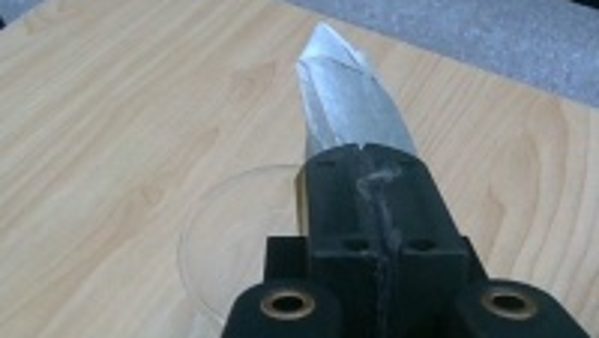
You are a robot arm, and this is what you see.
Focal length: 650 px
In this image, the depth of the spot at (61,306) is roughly 31.1 cm.
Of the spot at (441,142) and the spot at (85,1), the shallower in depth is the spot at (441,142).
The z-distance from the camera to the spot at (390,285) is 8.2 cm.
